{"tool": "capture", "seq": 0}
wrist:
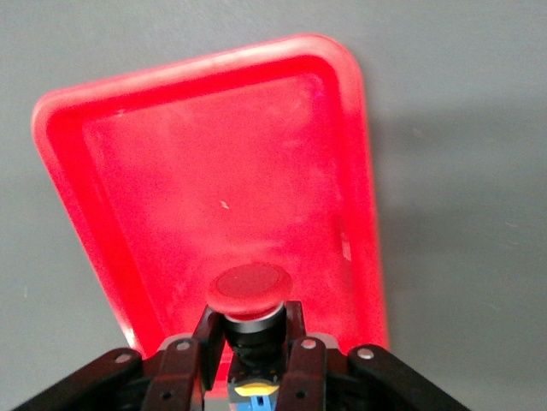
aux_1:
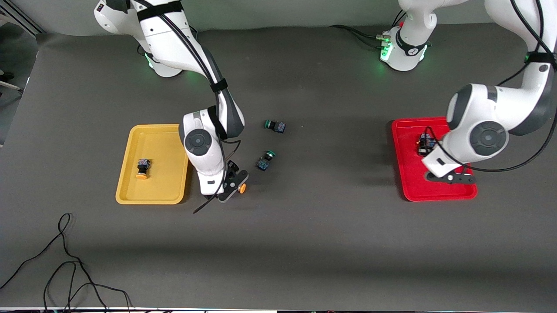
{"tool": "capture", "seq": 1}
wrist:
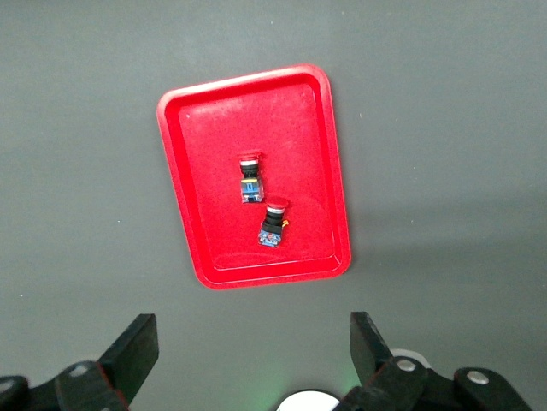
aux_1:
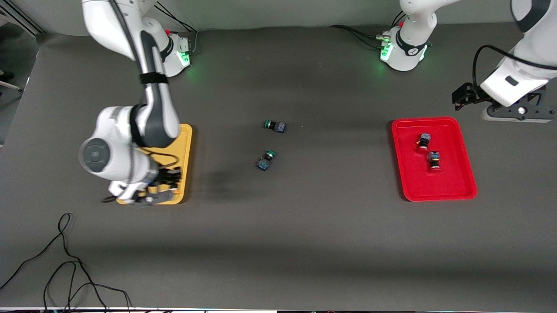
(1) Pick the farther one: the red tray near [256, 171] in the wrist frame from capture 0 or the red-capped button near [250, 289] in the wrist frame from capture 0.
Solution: red tray
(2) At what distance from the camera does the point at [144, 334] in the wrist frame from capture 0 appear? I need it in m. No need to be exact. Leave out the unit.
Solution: 0.36
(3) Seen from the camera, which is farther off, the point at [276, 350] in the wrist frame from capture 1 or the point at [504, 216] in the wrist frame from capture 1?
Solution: point at [276, 350] in the wrist frame from capture 1
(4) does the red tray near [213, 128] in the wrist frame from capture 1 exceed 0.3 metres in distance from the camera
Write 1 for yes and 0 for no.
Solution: 1
